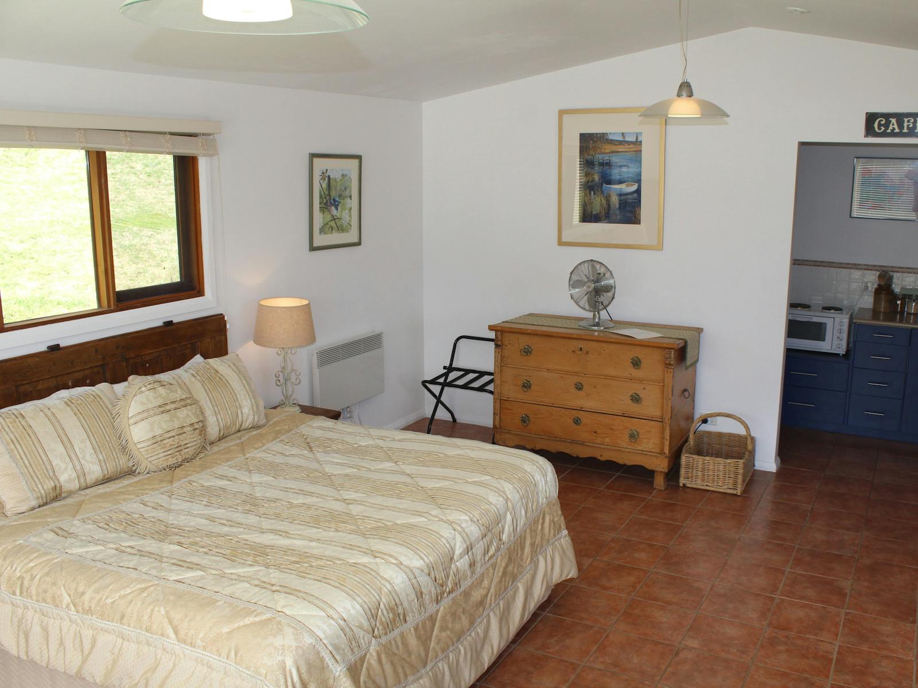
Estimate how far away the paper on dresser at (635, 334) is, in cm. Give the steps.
Edges: (610, 331), (661, 335)
Real size: about 30.8 cm
Size in the image = sqrt((661 - 610)^2 + (335 - 331)^2) = 51 px
Focal length: about 850 px
Distance from the camera = focal length * real size / size in the image = 850 * 30.8 / 51 = 513.3 cm
